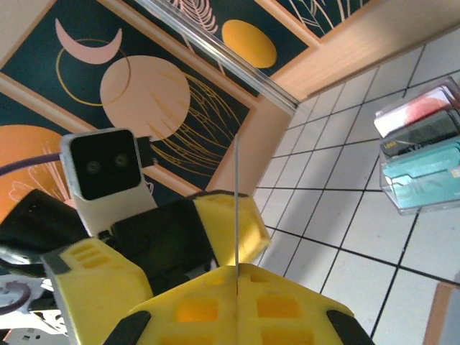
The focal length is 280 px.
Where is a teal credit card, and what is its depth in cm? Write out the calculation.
Pixel: (424, 179)
Edges: (419, 150), (437, 202)
Size in pixels = sqrt((437 - 419)**2 + (202 - 150)**2) = 55 px
True size ~ 6.3 cm
Depth = focal length * true size / size in pixels = 280 * 6.3 / 55 = 32.1 cm
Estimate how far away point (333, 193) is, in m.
0.507
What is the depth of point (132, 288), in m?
0.108
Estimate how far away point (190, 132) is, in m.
0.858
